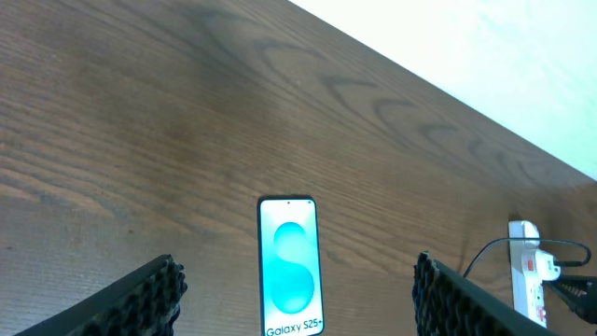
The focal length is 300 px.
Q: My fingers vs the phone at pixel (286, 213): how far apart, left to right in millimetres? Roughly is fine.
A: left 17 mm
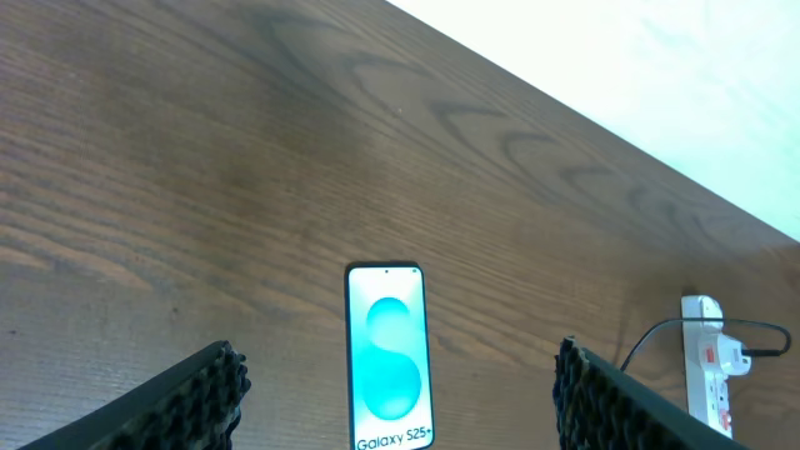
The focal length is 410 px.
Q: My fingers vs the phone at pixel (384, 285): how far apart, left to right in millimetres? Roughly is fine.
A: left 17 mm
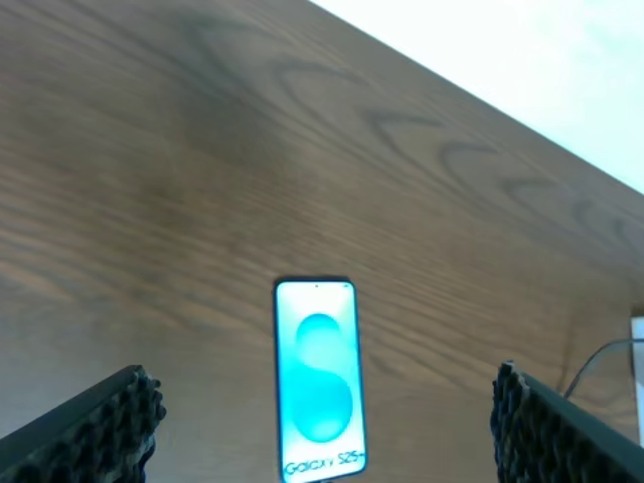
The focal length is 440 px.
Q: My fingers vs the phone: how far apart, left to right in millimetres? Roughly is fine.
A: left 9 mm
